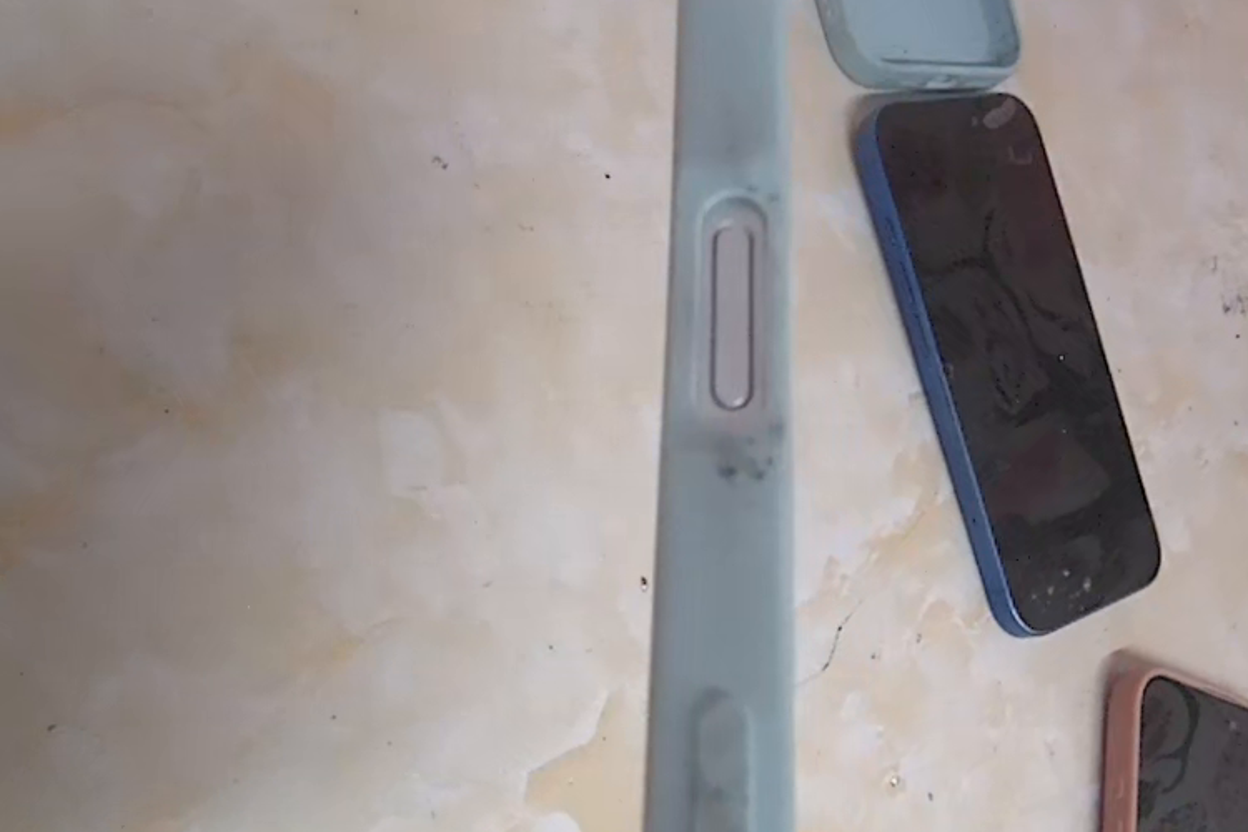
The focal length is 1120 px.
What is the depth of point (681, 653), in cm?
8.2
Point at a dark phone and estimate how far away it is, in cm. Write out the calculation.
Location: (945, 153)
Endpoints: (932, 97), (1085, 614)
Size in the image = sqrt((1085 - 932)^2 + (614 - 97)^2) = 539 px
Physical size ≈ 14.8 cm
Distance from the camera = focal length * physical size / size in the image = 1120 * 14.8 / 539 = 30.8 cm
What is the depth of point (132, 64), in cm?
22.0
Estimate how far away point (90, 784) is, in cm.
19.5
